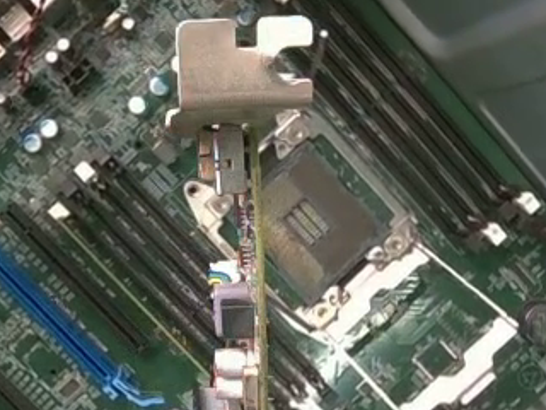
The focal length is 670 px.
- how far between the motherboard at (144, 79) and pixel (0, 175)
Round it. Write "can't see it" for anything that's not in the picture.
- Straight line: 8 cm.
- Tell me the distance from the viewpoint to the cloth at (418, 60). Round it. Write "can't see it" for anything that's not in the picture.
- can't see it
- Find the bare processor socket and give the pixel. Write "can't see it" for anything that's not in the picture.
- (321, 207)
